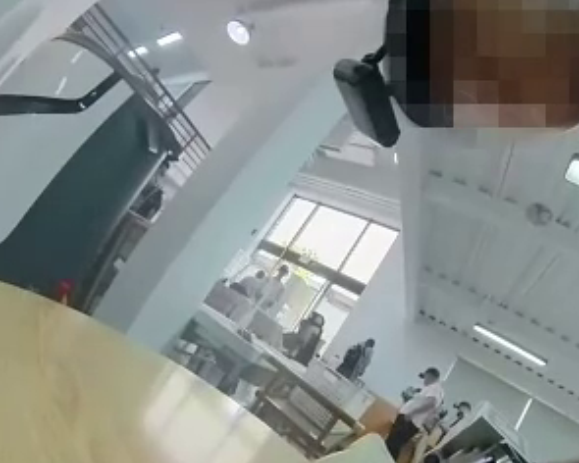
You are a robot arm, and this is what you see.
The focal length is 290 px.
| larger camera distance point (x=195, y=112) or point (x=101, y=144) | point (x=195, y=112) |
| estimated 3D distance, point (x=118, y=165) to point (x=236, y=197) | 48.1 centimeters |
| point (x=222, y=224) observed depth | 96.4 centimeters |
